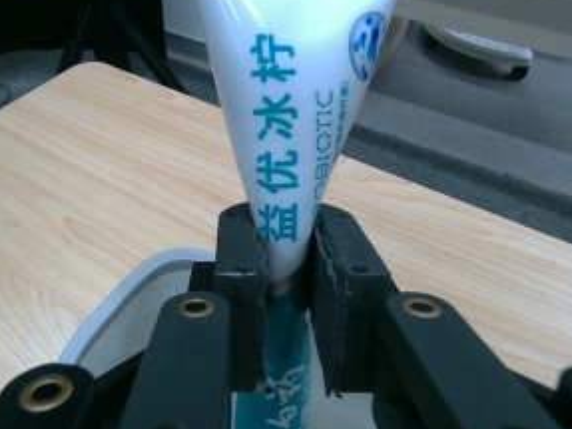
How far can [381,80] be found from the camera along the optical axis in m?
1.542

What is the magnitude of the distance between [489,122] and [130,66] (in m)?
1.180

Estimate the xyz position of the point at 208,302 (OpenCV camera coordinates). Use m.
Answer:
(-0.013, 0.014, 0.070)

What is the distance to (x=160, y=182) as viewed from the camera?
34.9cm

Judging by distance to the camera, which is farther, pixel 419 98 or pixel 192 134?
pixel 419 98

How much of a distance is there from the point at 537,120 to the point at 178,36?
4.083ft

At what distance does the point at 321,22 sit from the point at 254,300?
0.048m

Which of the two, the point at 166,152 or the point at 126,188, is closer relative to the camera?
the point at 126,188

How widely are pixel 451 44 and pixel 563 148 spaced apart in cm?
52.0

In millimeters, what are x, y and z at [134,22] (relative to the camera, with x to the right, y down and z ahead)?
(-464, -587, 1281)

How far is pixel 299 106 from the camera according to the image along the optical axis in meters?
0.076

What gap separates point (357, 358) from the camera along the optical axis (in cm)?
7.9

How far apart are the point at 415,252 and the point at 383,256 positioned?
0.080 feet

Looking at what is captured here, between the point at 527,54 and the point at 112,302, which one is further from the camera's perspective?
the point at 527,54

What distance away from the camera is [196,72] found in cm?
154.4

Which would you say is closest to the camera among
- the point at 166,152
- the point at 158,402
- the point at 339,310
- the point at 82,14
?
the point at 158,402

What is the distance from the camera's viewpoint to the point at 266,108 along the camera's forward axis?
0.077 metres

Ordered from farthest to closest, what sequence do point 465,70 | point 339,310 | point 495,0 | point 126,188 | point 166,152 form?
point 465,70 > point 495,0 > point 166,152 > point 126,188 > point 339,310

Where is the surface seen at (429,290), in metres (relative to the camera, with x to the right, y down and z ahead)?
(0.096, 0.051, 0.304)

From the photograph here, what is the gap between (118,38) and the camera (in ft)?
4.336

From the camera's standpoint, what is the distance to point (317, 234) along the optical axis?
9.4 cm

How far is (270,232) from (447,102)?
1524 millimetres

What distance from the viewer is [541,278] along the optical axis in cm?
31.9
